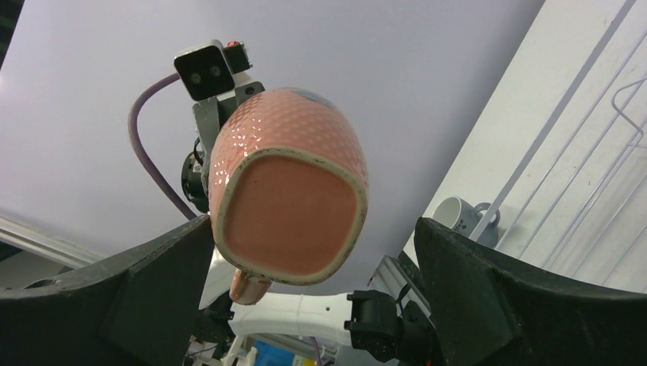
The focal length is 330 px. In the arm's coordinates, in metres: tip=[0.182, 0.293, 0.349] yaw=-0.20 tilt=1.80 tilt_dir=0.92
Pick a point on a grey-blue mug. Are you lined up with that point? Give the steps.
Grey-blue mug: pixel (465, 218)
Spot straight below the gripper: below the picture
Offset right in the picture ≈ -0.033 m
Offset up in the picture ≈ 0.303 m
Picture right, in the arm's axes = (cos(yaw), sin(yaw)) = (cos(-0.20), sin(-0.20)) = (0.980, -0.199)
Picture up, in the arm's axes = (-sin(yaw), cos(yaw)) = (0.199, 0.980)
Move = offset right × picture right + offset up × picture up = -0.033 × (0.980, -0.199) + 0.303 × (0.199, 0.980) = (0.028, 0.304) m
Target = tip + move = (0.182, 0.293) + (0.028, 0.304) = (0.210, 0.597) m
Length of the move = √(0.028² + 0.304²) = 0.305 m
Lined up (within 0.02 m)? 0.305 ≥ 0.02, so no
